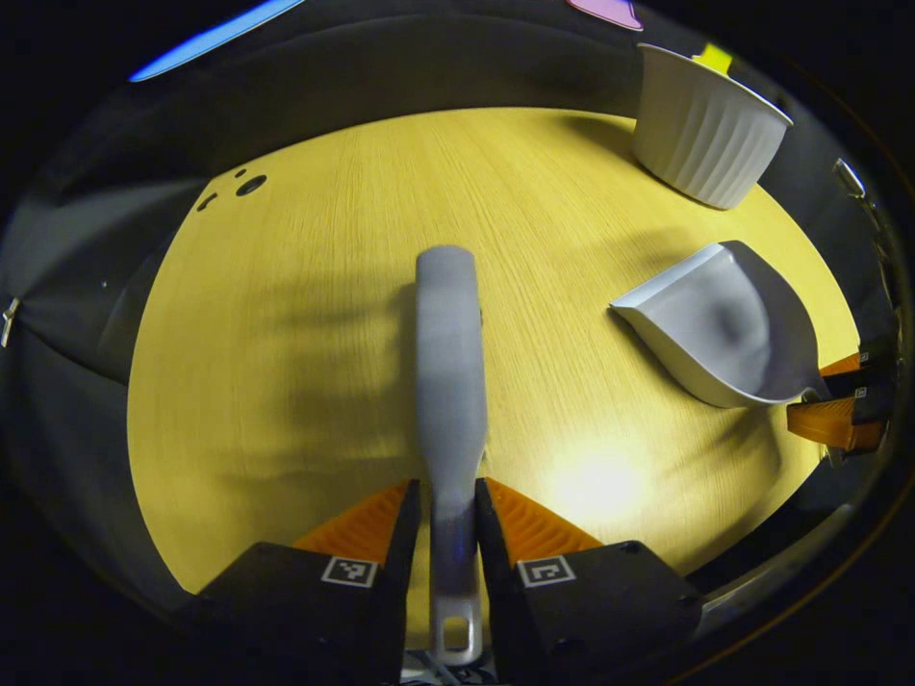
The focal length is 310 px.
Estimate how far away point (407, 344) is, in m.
0.218
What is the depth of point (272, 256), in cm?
26.5
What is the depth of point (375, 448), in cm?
19.1
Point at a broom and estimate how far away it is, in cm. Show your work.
Position in the image: (451, 360)
Edges: (422, 456), (482, 453)
Apparent size = sqrt((482 - 422)^2 + (456 - 453)^2) = 60 px
Physical size ≈ 2.6 cm
Depth = focal length * physical size / apparent size = 310 * 2.6 / 60 = 13.4 cm
